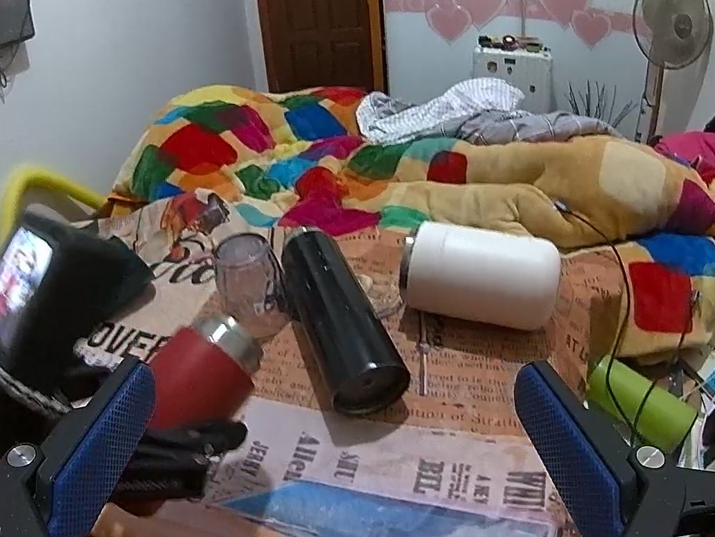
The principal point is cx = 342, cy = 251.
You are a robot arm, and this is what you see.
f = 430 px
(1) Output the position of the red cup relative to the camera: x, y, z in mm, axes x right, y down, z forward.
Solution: -70, 72, 221
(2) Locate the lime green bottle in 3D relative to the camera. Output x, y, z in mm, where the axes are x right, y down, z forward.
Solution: 372, 188, 392
